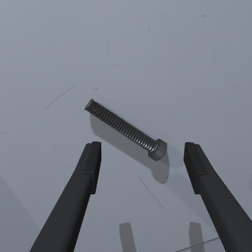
How far forward, along the gripper's axis, is the bolt at [128, 131] from the tips of the jaws? I need it in millimeters.

Approx. 41 mm

From the wrist camera, does the bolt at [128, 131] show up left or right of the gripper?

Left

